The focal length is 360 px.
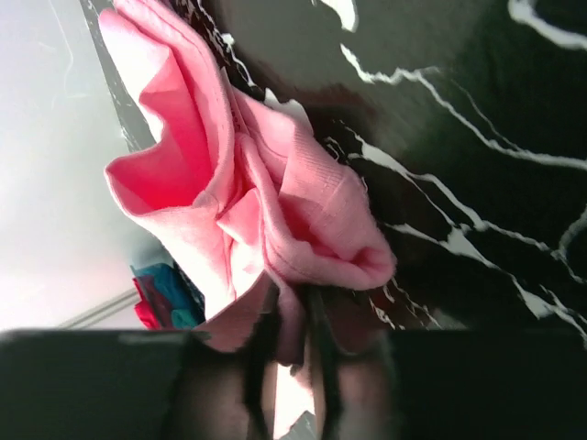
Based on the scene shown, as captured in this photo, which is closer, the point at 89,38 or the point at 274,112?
the point at 274,112

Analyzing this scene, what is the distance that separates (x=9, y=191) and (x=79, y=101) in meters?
0.169

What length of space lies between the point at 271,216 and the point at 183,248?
54mm

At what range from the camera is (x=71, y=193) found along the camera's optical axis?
1.860ft

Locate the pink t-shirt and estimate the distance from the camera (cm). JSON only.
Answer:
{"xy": [313, 220], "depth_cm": 11.7}

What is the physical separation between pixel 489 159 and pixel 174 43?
142 millimetres

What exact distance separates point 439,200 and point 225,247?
95 millimetres

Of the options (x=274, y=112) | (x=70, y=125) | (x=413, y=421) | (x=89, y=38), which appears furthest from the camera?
(x=70, y=125)

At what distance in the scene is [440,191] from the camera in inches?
3.44

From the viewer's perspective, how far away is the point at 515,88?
0.063 meters

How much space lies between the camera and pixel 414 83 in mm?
80

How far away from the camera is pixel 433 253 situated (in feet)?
0.324

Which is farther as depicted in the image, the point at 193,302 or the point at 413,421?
the point at 193,302

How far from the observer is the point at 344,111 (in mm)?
104

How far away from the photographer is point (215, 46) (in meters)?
0.155

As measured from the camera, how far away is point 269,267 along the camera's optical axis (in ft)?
0.387

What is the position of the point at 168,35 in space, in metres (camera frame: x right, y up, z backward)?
(-0.057, 0.084, -0.157)

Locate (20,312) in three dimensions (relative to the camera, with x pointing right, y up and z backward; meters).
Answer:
(-0.566, -0.180, -0.726)
